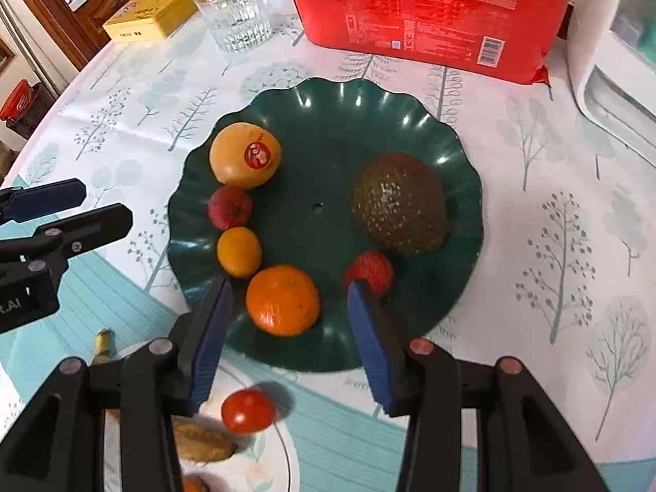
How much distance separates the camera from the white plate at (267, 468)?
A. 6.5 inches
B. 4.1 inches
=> A.
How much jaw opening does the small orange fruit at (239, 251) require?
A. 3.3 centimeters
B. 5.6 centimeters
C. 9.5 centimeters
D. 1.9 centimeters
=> A.
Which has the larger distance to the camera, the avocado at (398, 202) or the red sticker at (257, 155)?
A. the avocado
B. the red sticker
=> B.
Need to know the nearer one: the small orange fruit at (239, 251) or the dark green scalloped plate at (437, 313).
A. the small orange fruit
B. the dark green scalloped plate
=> B.
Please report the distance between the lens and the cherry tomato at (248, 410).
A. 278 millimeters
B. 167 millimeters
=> B.
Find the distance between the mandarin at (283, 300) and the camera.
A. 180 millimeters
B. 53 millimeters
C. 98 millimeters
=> A.
